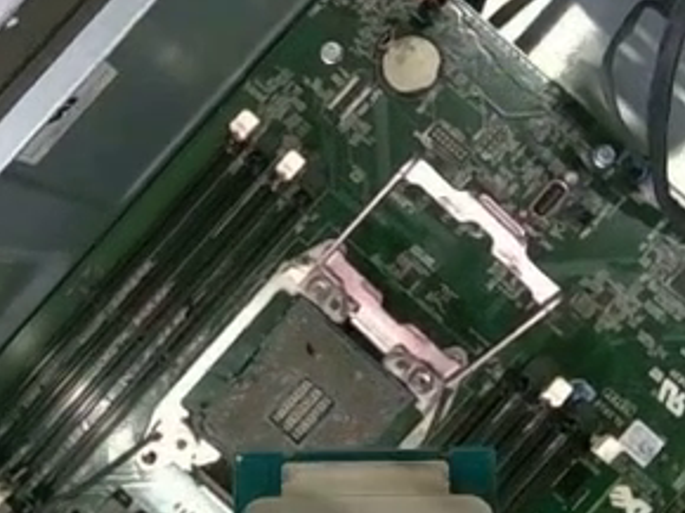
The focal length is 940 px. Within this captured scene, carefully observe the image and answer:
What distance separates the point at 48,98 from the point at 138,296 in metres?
0.150

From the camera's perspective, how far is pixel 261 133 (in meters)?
0.310

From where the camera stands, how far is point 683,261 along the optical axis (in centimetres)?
32.6

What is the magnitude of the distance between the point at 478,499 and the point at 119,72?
0.132 metres

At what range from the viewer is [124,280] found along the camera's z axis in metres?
0.321

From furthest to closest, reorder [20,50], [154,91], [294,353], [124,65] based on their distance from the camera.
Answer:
[294,353], [154,91], [124,65], [20,50]

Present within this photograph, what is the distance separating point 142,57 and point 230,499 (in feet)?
0.519

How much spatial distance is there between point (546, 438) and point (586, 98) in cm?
12.2

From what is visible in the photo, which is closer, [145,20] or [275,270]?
[145,20]

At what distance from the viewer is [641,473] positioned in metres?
0.325

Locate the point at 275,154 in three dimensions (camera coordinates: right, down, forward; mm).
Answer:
(-23, -35, 318)

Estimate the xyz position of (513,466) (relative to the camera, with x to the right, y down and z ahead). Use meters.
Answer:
(0.057, 0.070, 0.317)

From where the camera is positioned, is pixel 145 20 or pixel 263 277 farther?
pixel 263 277

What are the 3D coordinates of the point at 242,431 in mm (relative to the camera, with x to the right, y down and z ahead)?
(-34, 59, 318)

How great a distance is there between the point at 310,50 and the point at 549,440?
156mm

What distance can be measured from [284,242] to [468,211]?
0.064m

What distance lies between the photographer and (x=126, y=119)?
0.257m

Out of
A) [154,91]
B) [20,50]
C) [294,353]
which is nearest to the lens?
[20,50]

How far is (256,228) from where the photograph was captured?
322 millimetres

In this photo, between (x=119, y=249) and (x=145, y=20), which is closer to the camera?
(x=145, y=20)

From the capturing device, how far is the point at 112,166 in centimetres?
27.9

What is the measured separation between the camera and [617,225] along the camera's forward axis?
0.326 m

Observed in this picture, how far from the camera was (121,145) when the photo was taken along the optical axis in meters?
0.272
